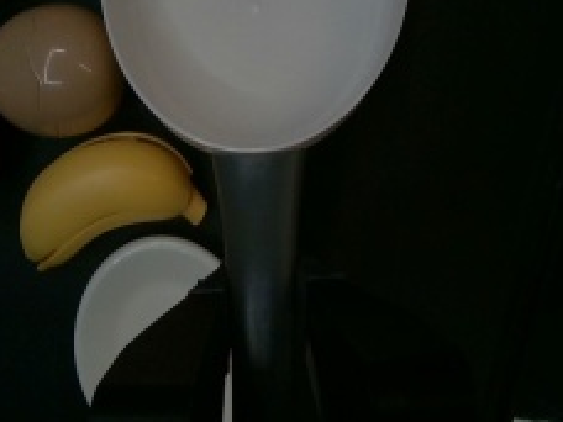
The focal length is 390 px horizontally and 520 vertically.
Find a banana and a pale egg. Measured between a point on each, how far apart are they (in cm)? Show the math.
Banana: at (112, 198), depth ≈ 17.7 cm
Pale egg: at (48, 70), depth ≈ 16.0 cm
Offset across the image ≈ 4.5 cm
Depth offset = 17.7 - 16.0 = 1.7 cm
Distance = sqrt(offset across the image^2 + depth offset^2) = sqrt(4.5^2 + 1.7^2) = 4.8 cm
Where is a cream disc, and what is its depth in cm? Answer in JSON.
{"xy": [134, 317], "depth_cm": 20.3}
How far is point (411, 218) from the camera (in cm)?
19.7
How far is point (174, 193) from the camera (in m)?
0.184
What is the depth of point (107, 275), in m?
0.194
